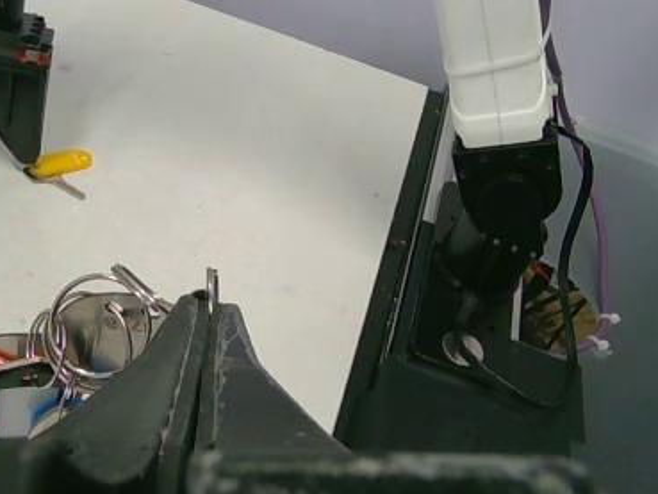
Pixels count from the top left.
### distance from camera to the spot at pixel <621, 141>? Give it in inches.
30.4 inches

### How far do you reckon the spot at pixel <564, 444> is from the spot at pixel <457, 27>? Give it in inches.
10.9 inches

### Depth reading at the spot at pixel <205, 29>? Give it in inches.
27.6 inches

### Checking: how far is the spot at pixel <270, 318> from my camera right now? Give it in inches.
19.0 inches

